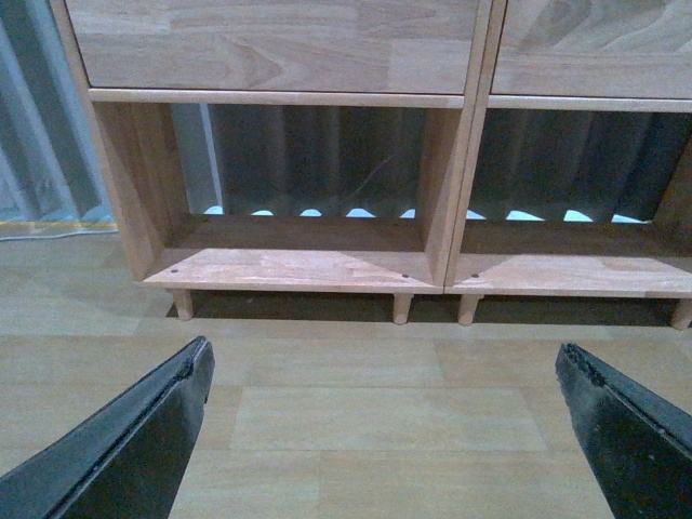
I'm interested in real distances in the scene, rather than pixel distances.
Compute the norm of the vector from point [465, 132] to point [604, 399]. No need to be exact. 0.62 m
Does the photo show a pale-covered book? no
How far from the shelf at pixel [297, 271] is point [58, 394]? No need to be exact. 0.47 m
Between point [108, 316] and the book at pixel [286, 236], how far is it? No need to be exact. There isn't a book in this view.
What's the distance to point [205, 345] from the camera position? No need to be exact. 0.10 m
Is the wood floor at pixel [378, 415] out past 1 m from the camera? no
